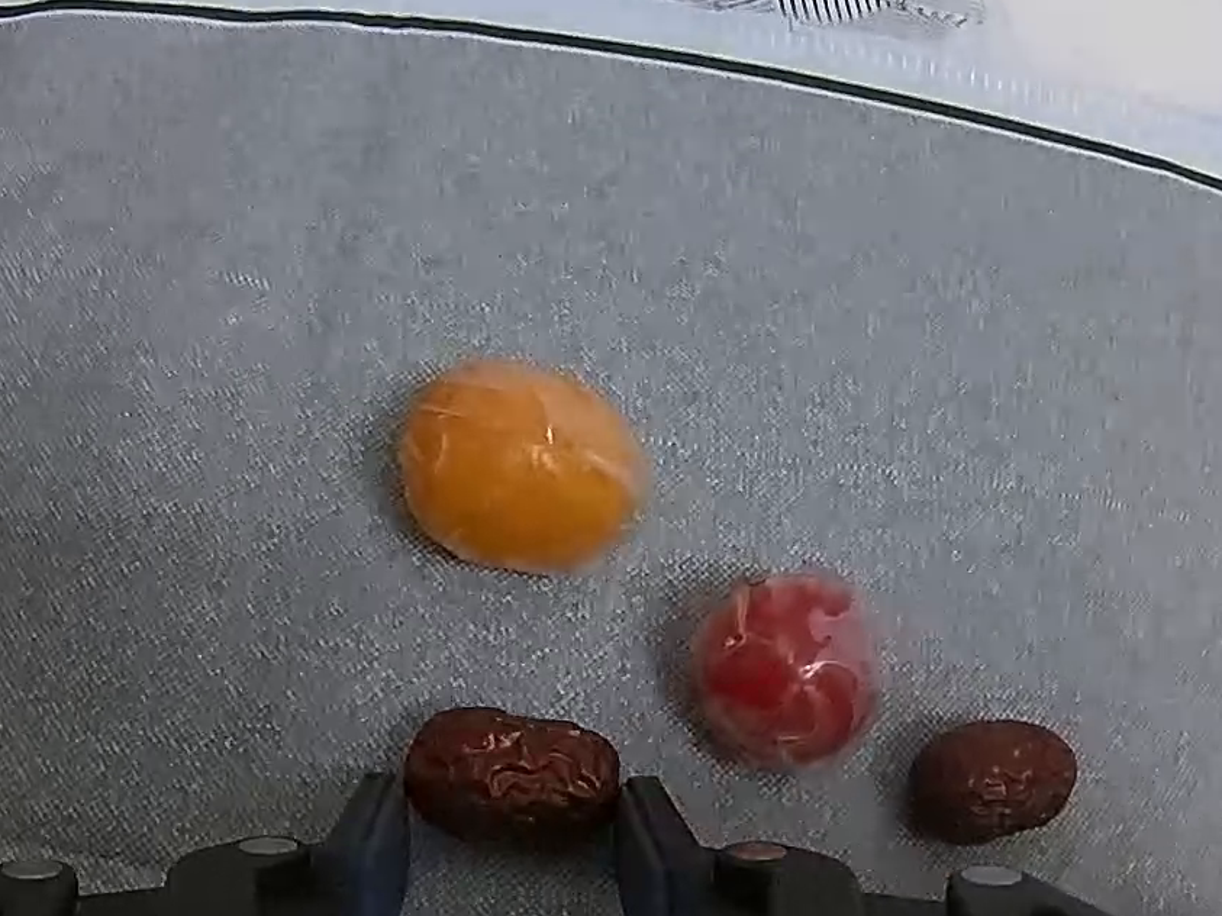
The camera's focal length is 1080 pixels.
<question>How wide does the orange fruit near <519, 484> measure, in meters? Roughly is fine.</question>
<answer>0.04 meters</answer>
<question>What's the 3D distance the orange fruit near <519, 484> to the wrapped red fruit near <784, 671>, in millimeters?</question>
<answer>52 millimeters</answer>
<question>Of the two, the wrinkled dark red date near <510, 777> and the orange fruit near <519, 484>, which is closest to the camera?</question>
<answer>The wrinkled dark red date</answer>
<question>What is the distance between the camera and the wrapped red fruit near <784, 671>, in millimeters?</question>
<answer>166 millimeters</answer>
